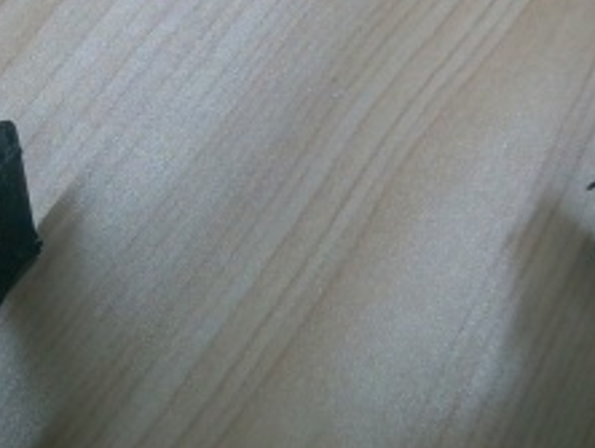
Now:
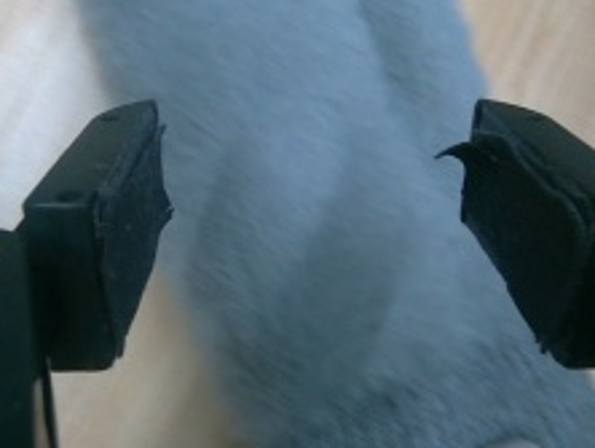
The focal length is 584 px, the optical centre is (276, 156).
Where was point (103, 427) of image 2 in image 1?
[208, 42]
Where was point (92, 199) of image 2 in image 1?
on the gripper
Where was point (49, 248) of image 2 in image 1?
on the gripper
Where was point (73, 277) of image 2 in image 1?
on the gripper
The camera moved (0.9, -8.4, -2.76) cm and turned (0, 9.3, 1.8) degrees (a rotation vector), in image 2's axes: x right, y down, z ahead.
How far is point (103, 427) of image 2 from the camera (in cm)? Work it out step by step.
Match in image 1: (208, 42)
Lens distortion: small
Corrected for the turn = (208, 42) rotated by (0, -9.3, -1.8) degrees = (105, 42)
Disparity in y = 42 − 427 = -385 px
Pixels from centre = 42 − 156 = -114 px
Depth = (focal length × move down − pixels from centre × move ahead) ÷ disparity = (584 × (-8.4) − (-114) × (-2.76)) ÷ (-385) = (-4905.6 − 314.64) ÷ (-385) = -5220.24 ÷ (-385) = 13.6 cm
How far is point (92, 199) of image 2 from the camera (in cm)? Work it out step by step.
Match in image 1: it moves with the camera, so can't triangulate
Estimated depth ≈ 7.3 cm
